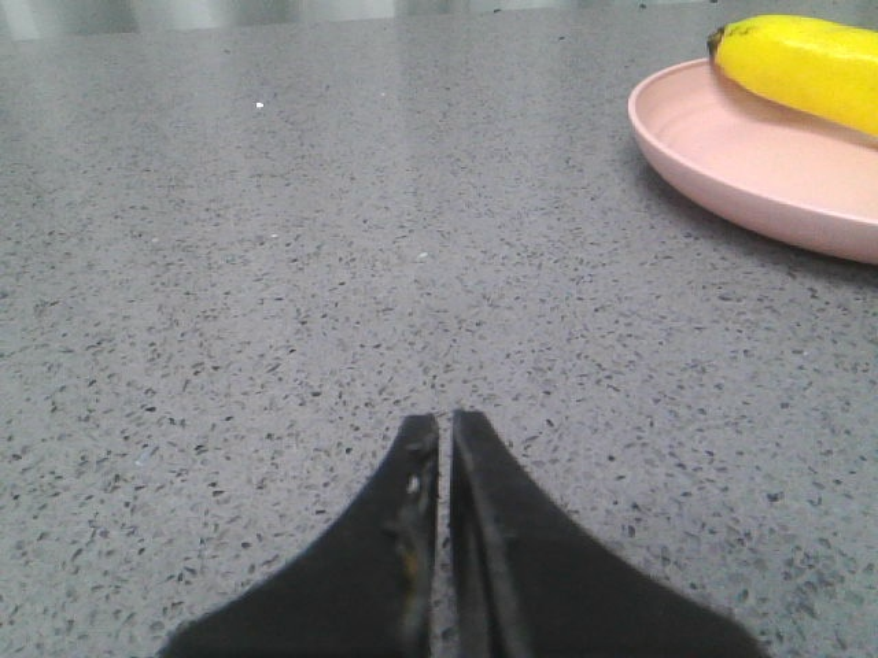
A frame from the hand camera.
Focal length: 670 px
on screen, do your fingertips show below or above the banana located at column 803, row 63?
below

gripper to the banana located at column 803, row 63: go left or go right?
right

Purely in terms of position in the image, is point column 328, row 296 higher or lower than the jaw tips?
higher

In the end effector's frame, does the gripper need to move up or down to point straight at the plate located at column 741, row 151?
up

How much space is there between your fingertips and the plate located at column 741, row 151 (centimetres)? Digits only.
28.0

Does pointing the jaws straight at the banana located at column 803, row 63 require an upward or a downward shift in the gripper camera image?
up

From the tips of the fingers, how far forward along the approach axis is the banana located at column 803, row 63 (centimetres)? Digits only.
23.8

